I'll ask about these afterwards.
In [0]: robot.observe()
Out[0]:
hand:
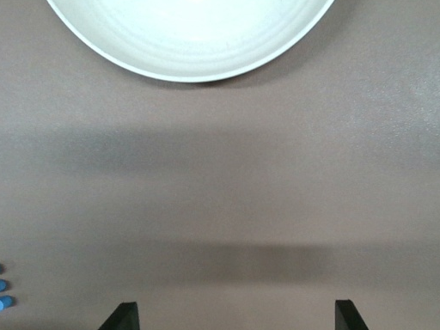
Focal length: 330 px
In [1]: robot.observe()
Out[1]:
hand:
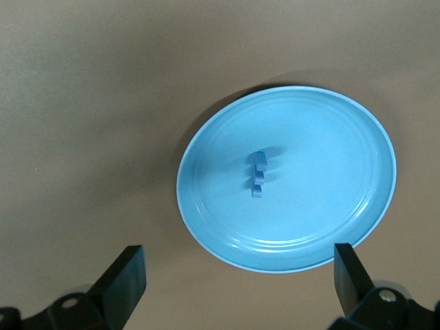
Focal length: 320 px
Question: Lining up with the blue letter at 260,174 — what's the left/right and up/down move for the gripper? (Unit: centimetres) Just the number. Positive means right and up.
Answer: +1.1, +0.9

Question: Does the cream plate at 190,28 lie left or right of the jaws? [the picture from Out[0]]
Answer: left

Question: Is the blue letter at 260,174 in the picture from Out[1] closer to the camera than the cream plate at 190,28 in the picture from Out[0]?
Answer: no

